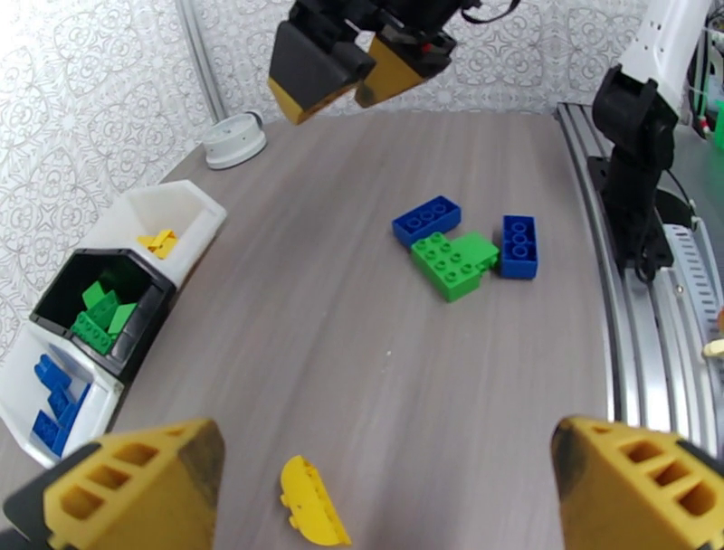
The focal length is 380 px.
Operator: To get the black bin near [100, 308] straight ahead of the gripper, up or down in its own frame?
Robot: In the gripper's own frame, the vertical direction toward the black bin near [100, 308] is down.
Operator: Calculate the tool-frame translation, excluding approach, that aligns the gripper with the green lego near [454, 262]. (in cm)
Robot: The alignment correction needed for the green lego near [454, 262] in the gripper frame is 6.2 centimeters right and 6.2 centimeters down.
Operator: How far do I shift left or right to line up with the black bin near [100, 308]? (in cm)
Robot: Taken left-right from the claw, the black bin near [100, 308] is located 33.6 centimeters left.
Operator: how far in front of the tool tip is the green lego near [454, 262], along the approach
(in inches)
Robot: Measured along the approach axis, the fingertips are short of the green lego near [454, 262] by 8.9 inches.
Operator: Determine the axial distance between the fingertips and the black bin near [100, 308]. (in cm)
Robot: Along where the gripper points, the separation between its tips and the black bin near [100, 308] is 23.0 centimeters.
